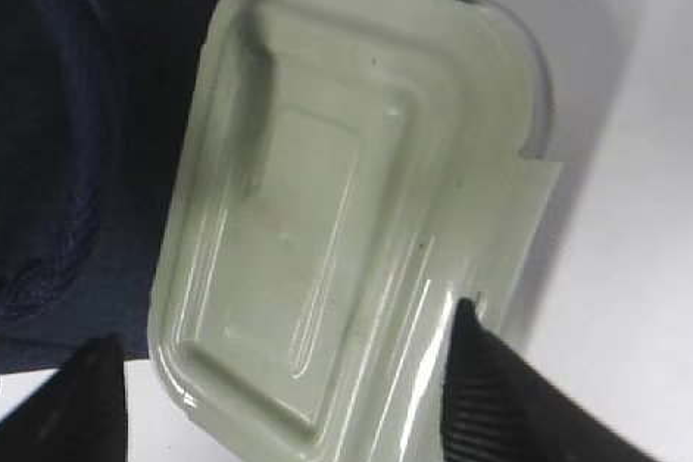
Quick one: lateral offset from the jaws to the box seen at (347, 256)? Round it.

2 centimetres to the right

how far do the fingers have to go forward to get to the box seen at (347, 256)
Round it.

about 7 centimetres

